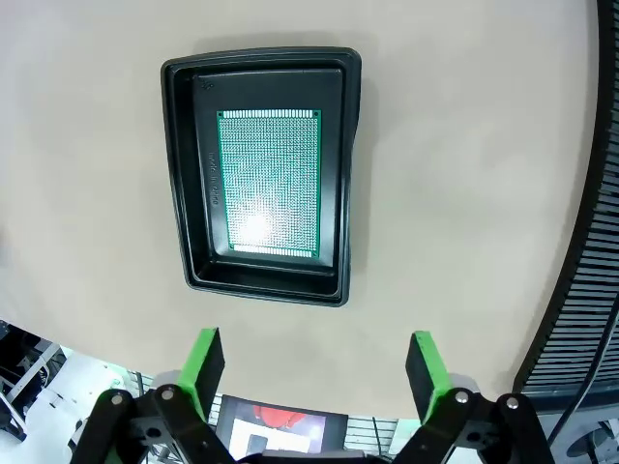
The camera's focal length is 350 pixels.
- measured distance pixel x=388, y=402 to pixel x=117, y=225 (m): 0.349
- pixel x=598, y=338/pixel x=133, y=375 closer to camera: pixel x=598, y=338
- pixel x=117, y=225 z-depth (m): 0.316
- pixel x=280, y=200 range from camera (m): 0.271
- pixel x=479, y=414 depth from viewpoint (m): 0.086
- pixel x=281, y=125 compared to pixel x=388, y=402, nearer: pixel x=281, y=125
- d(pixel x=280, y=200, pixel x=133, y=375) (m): 0.637
